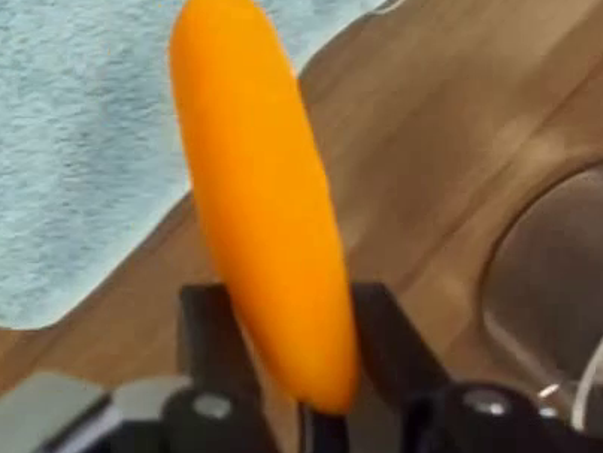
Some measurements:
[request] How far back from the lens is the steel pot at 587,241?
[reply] 0.349 m
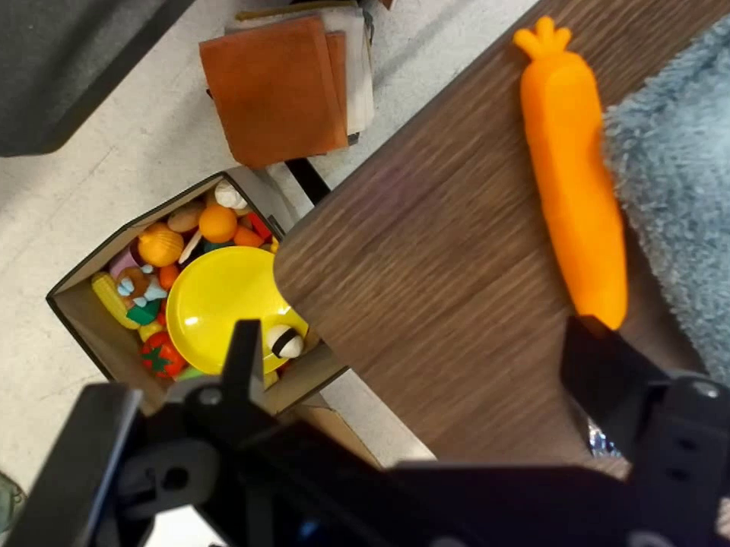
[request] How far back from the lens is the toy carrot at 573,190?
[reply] 0.164 m
